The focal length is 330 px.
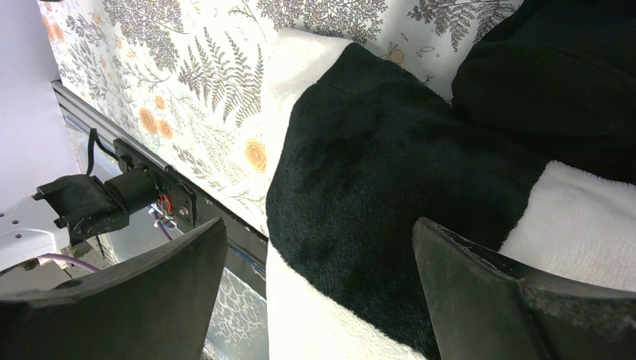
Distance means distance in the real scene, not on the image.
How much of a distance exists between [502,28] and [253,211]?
1.075 feet

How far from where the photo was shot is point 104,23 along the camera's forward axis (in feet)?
1.39

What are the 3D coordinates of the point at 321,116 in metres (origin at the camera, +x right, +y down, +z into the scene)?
(0.000, -0.041, 0.197)

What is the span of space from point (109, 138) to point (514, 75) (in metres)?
0.64

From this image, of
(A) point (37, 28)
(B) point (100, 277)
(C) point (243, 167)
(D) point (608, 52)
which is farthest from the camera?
(A) point (37, 28)

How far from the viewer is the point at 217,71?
1.123ft

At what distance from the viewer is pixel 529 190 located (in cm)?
13.4

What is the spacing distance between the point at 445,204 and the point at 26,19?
0.73 meters

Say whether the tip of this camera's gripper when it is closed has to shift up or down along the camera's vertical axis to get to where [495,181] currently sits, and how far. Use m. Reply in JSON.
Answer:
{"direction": "up", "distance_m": 0.019}

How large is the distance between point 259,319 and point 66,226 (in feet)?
1.03

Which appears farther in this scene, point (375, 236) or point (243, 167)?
point (243, 167)

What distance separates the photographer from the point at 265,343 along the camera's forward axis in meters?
0.57

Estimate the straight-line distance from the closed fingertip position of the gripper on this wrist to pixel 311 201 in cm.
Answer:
3.0

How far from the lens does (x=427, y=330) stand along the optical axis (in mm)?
131

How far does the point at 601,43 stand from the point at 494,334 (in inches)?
4.83

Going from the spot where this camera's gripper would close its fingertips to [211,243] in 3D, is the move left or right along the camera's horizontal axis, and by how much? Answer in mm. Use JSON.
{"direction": "left", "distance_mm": 42}

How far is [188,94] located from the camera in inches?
15.25

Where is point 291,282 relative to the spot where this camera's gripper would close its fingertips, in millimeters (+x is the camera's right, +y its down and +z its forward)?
(-16, 37, 33)

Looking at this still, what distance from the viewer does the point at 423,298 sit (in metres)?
0.13

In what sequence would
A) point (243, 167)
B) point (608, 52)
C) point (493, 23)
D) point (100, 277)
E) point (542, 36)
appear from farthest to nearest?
1. point (243, 167)
2. point (493, 23)
3. point (542, 36)
4. point (608, 52)
5. point (100, 277)

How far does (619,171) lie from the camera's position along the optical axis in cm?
12.8

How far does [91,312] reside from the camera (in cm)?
6.2

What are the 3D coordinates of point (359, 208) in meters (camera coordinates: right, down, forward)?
(0.019, 0.012, 0.157)

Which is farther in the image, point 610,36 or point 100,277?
point 610,36

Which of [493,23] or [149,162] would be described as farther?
[149,162]

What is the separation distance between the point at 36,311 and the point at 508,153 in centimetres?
17.0

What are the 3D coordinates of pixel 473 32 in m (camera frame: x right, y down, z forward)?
(0.095, -0.094, 0.200)
